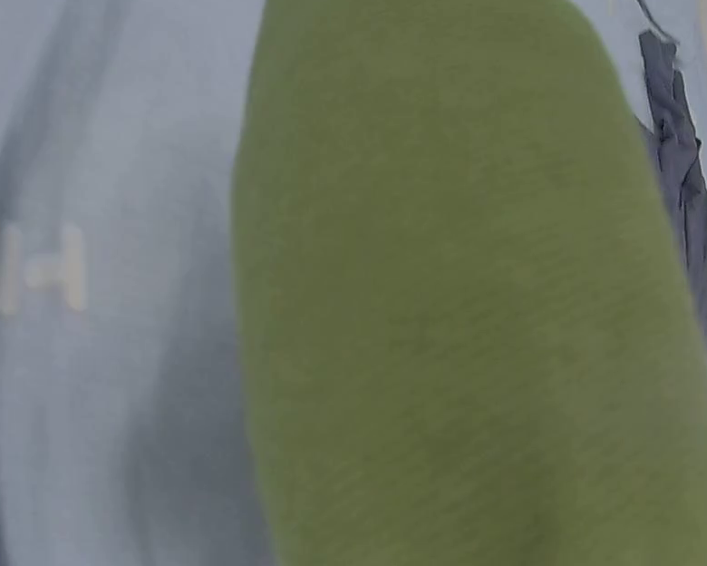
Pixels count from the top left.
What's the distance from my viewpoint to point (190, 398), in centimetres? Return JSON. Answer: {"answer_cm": 17.3}
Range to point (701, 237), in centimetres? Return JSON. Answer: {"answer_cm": 57.2}
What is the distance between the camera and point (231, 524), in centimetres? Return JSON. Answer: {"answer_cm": 17.1}
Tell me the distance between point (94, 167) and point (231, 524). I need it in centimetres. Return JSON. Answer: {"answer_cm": 13.6}
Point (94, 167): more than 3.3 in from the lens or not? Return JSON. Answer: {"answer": true}
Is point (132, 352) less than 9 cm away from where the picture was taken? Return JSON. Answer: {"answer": false}
